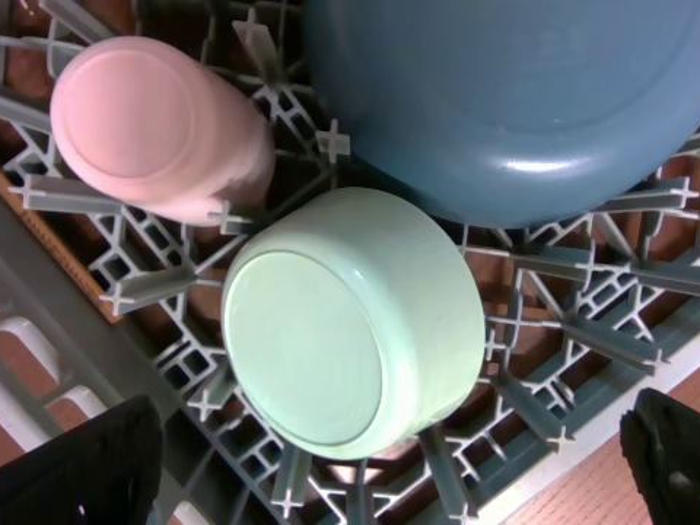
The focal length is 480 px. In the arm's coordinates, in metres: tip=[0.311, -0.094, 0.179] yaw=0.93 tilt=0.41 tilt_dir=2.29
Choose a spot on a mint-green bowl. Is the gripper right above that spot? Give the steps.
Mint-green bowl: pixel (355, 336)
Where the gripper would land: (369, 353)
Offset right in the image ≈ -0.005 m
Offset up in the image ≈ 0.005 m
Image right, in the arm's axes = (cos(yaw), sin(yaw)) = (cos(0.93), sin(0.93)) = (0.598, 0.802)
Image up, in the arm's axes = (-sin(yaw), cos(yaw)) = (-0.802, 0.598)
Move = offset right × image right + offset up × image up = -0.005 × (0.598, 0.802) + 0.005 × (-0.802, 0.598) = (-0.007, -0.001) m
Target = tip + move = (0.311, -0.094) + (-0.007, -0.001) = (0.304, -0.095) m
Length of the move = √((-0.007)² + (-0.001)²) = 0.007 m
Lined up (within 0.02 m)? 0.007 < 0.02, so yes
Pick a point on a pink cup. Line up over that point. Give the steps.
Pink cup: pixel (158, 124)
Where the gripper would land: (369, 353)
Offset right in the image ≈ -0.073 m
Offset up in the image ≈ 0.080 m
Image right, in the arm's axes = (cos(yaw), sin(yaw)) = (cos(0.93), sin(0.93)) = (0.598, 0.802)
Image up, in the arm's axes = (-sin(yaw), cos(yaw)) = (-0.802, 0.598)
Move = offset right × image right + offset up × image up = -0.073 × (0.598, 0.802) + 0.080 × (-0.802, 0.598) = (-0.108, -0.011) m
Target = tip + move = (0.311, -0.094) + (-0.108, -0.011) = (0.203, -0.105) m
Length of the move = √((-0.108)² + (-0.011)²) = 0.109 m
Lined up to begin with (within 0.02 m)? 0.109 ≥ 0.02, so no
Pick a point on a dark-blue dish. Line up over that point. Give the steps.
Dark-blue dish: pixel (521, 88)
Where the gripper would land: (369, 353)
Offset right in the image ≈ 0.059 m
Offset up in the image ≈ 0.099 m
Image right, in the arm's axes = (cos(yaw), sin(yaw)) = (cos(0.93), sin(0.93)) = (0.598, 0.802)
Image up, in the arm's axes = (-sin(yaw), cos(yaw)) = (-0.802, 0.598)
Move = offset right × image right + offset up × image up = 0.059 × (0.598, 0.802) + 0.099 × (-0.802, 0.598) = (-0.044, 0.107) m
Target = tip + move = (0.311, -0.094) + (-0.044, 0.107) = (0.267, 0.013) m
Length of the move = √((-0.044)² + 0.107²) = 0.116 m
Lined up to begin with (within 0.02 m)? 0.116 ≥ 0.02, so no
